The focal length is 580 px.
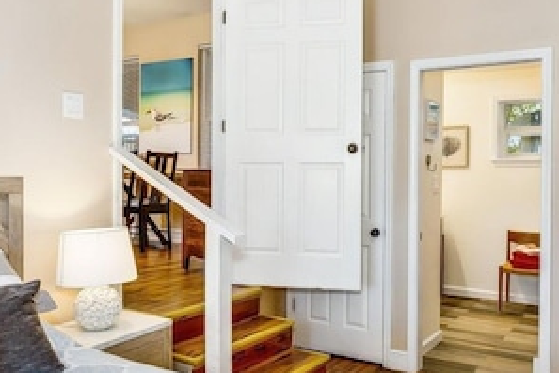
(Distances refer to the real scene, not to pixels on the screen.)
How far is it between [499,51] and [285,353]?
2.21 m

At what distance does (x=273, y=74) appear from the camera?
361 cm

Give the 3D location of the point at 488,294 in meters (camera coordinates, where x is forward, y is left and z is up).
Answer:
(5.86, -2.11, -1.09)

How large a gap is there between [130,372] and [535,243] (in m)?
4.77

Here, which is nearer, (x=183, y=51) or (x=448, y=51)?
(x=448, y=51)

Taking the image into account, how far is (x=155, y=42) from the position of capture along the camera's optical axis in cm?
616

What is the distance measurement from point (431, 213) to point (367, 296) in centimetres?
78

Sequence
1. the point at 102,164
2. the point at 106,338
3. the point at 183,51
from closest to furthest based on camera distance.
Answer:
1. the point at 106,338
2. the point at 102,164
3. the point at 183,51

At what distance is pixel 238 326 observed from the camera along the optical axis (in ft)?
11.3

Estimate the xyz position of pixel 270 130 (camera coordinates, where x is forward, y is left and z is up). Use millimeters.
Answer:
(3623, 60, 350)

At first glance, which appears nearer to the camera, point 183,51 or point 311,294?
point 311,294

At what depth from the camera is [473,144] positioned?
19.7 ft

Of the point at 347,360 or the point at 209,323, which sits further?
the point at 347,360

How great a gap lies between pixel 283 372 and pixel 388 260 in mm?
1133

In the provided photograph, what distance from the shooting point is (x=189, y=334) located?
3123 millimetres

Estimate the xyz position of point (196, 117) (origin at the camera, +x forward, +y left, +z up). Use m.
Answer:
(5.91, 0.85, 0.71)

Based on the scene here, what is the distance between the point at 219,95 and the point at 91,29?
1.07 m

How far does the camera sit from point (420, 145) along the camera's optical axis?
12.4 feet

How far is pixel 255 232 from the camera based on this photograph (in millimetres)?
3674

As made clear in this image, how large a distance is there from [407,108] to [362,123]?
34 cm

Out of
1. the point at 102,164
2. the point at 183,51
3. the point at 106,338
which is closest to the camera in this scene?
the point at 106,338

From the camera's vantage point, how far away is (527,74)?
566cm

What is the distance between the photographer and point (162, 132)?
615 cm
